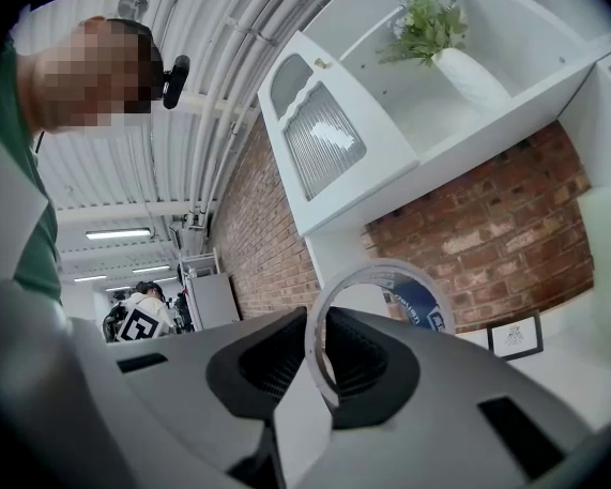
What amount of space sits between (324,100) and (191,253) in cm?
491.6

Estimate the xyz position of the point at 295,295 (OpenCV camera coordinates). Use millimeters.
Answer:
(-66, 345, 1068)

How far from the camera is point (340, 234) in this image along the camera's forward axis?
1.606ft

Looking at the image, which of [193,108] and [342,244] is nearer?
[342,244]

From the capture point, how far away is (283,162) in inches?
16.54

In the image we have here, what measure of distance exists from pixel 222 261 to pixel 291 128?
9.391 ft

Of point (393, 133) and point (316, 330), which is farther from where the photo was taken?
point (393, 133)

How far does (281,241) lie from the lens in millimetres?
1106

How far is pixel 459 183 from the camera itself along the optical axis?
13.38 inches

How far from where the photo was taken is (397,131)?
0.188m

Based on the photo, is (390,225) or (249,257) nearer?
(390,225)

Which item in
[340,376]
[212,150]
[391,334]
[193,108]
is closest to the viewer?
[391,334]

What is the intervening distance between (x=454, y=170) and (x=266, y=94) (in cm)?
65.6

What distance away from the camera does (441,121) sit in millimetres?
283

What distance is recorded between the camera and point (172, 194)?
2.266 metres

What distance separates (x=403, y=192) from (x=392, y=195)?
35 millimetres

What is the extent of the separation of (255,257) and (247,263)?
260mm

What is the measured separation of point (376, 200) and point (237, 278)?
2.203 m

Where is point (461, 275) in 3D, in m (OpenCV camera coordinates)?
(0.480, 0.107, 0.376)

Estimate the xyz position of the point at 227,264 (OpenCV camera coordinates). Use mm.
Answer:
(-1251, 337, 2478)

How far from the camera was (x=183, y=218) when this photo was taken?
2956mm

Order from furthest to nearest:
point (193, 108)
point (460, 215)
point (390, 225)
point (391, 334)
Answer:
point (193, 108) > point (390, 225) > point (460, 215) > point (391, 334)

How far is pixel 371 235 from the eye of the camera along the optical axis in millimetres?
599
